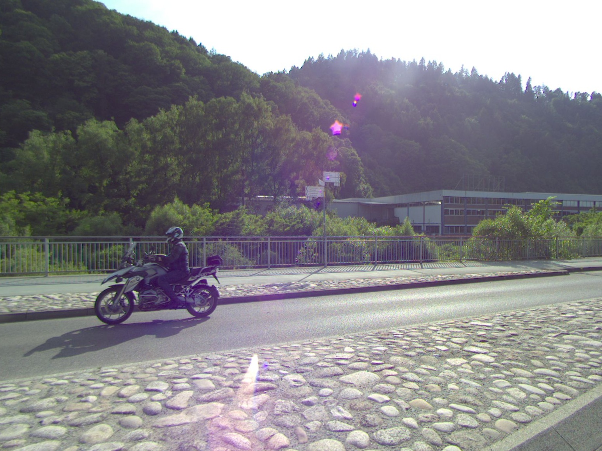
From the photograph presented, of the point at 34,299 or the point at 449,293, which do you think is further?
the point at 449,293

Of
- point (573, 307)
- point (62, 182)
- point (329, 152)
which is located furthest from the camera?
point (329, 152)

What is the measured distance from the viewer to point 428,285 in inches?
466

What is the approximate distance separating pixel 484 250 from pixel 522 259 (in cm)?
187

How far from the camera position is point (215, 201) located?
70830 millimetres

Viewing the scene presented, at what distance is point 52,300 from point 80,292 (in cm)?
80

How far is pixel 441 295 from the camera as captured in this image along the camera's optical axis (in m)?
9.78

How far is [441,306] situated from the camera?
8303mm

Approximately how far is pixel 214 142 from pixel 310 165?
66.9ft

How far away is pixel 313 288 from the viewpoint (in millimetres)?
10163

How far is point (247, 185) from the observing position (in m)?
71.8

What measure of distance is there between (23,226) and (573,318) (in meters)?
44.6

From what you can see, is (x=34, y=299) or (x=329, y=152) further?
(x=329, y=152)

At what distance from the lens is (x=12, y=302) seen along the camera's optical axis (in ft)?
26.3

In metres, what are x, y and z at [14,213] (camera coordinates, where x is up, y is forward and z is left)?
(1.19, 38.37, 28.32)

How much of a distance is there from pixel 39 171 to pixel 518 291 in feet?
231

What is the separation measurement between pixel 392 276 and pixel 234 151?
6129 centimetres

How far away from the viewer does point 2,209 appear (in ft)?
126

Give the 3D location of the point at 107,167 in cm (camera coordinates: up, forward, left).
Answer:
(945, 6599, 3290)

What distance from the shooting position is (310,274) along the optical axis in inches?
510

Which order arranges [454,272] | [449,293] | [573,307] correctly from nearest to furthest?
1. [573,307]
2. [449,293]
3. [454,272]

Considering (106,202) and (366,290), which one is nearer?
(366,290)

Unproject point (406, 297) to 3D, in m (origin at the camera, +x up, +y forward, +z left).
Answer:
(-1.75, 9.63, -2.66)
